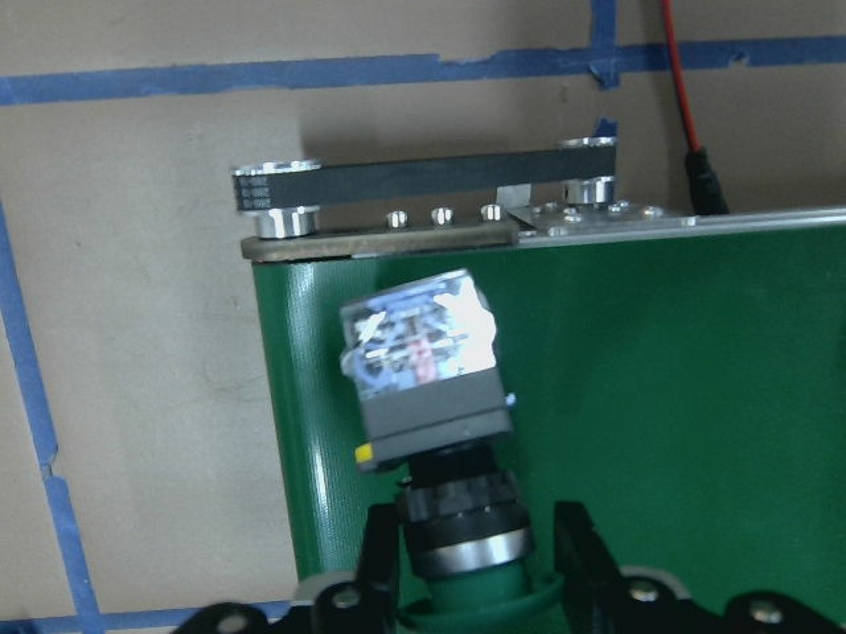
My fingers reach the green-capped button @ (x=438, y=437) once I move 10 millimetres left, 31 millimetres up and 12 millimetres back.
